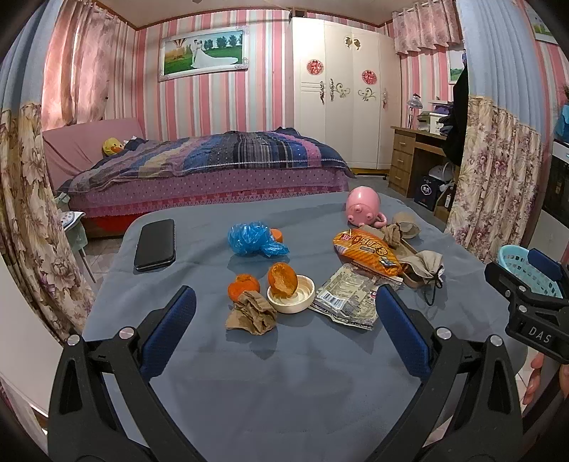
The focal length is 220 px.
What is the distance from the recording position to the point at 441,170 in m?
1.78

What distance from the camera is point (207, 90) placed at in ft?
8.46

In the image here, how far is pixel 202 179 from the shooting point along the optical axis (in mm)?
1226

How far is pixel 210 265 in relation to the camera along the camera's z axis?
13.52 inches

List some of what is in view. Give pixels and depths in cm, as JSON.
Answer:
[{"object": "blue-grey tablecloth", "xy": [284, 374], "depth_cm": 18.7}, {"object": "blue plastic bag", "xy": [256, 240], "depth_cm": 34.6}, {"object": "orange snack bag", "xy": [368, 250], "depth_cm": 31.9}, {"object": "crumpled brown paper", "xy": [251, 312], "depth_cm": 23.1}, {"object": "white dish", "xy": [291, 295], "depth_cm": 27.6}, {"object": "silver wrapper", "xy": [346, 295], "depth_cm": 27.5}]

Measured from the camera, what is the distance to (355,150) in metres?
2.71

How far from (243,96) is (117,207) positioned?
2.39 meters

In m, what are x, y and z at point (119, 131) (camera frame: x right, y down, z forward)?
(-2.080, -1.198, 1.997)

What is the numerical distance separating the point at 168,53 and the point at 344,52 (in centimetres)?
250.7

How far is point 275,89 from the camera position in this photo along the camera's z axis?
8.997ft

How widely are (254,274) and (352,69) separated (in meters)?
2.97

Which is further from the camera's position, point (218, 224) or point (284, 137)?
point (284, 137)

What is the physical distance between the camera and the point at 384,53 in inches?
83.06

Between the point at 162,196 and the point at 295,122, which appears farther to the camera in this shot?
the point at 295,122

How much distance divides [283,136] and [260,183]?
0.82m

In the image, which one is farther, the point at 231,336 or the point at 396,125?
the point at 396,125

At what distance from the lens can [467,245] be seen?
86.7cm

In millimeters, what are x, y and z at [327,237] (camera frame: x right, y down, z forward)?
(84, 21, 425)
